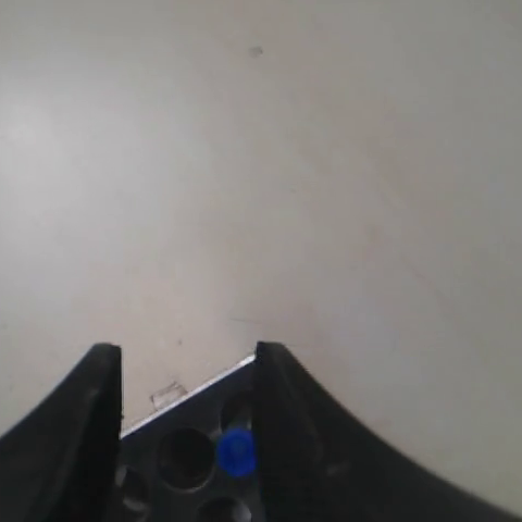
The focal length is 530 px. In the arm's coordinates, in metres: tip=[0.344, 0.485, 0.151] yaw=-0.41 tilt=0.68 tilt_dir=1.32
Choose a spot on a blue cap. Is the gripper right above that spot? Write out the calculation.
Blue cap: at (236, 452)
Going straight down, the gripper lands at: (211, 393)
Error right in the picture ≈ 0.009 m
Error up in the picture ≈ -0.018 m
Picture right, in the arm's axes = (cos(yaw), sin(yaw)) = (cos(-0.41), sin(-0.41)) = (0.917, -0.399)
Picture up, in the arm's axes = (-sin(yaw), cos(yaw)) = (0.399, 0.917)
Move = error right × picture right + error up × picture up = 0.009 × (0.917, -0.399) + (-0.018) × (0.399, 0.917) = (0.001, -0.020) m
New position = tip + move = (0.344, 0.485) + (0.001, -0.020) = (0.345, 0.465) m
Distance to move = √(0.001² + (-0.020)²) = 0.02002 m
Lined up (within 0.02 m)? 0.02002 ≥ 0.02, so no
